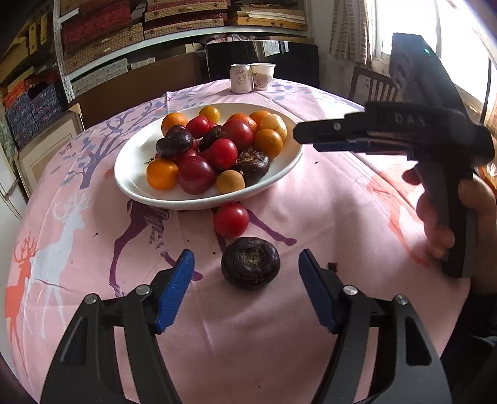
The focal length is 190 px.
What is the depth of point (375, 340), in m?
0.088
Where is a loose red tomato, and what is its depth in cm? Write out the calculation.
Location: (230, 220)
Edge pixels: (223, 236), (239, 203)
Span in pixels = sqrt((239 - 223)**2 + (236 - 203)**2) = 37 px
Real span ~ 3.2 cm
Depth = focal length * real span / span in pixels = 190 * 3.2 / 37 = 16.4 cm
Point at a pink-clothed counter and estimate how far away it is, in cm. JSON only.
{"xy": [326, 218], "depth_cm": 17.6}
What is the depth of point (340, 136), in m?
0.121
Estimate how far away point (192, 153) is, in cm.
20.7
